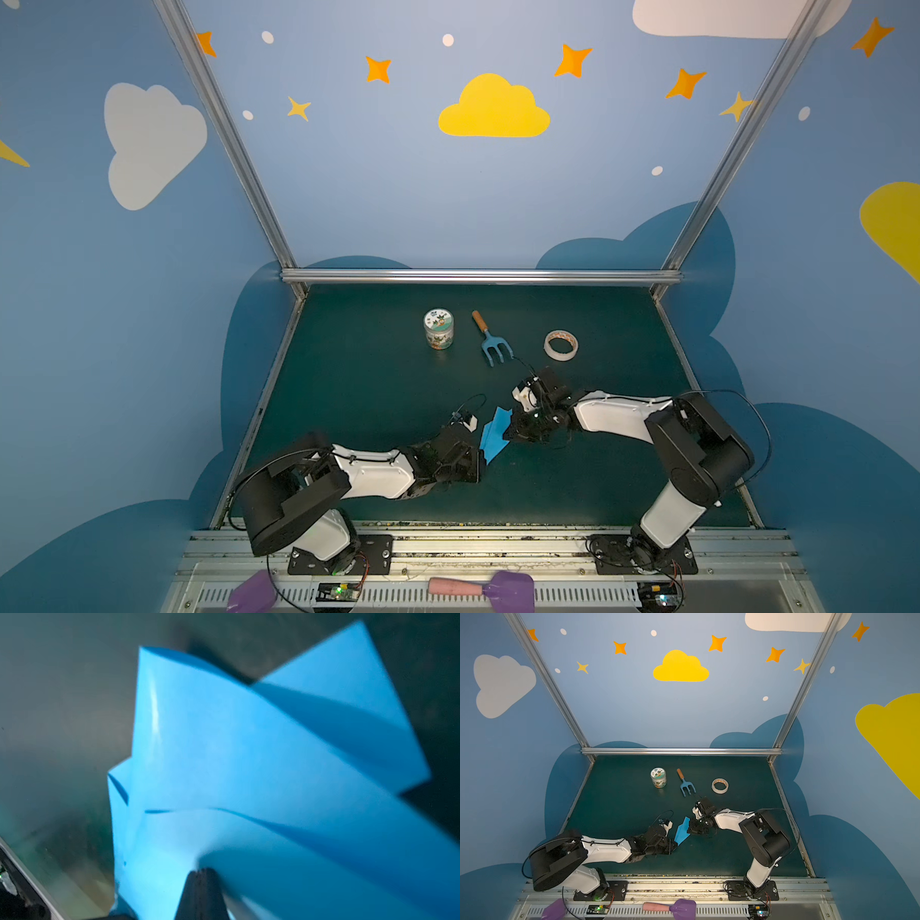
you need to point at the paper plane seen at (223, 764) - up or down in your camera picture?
In image space, the end effector points at the paper plane seen at (223, 764) after moving up.
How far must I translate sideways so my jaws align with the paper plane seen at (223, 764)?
Measured sideways from the fingers, the position of the paper plane seen at (223, 764) is 9 millimetres right.
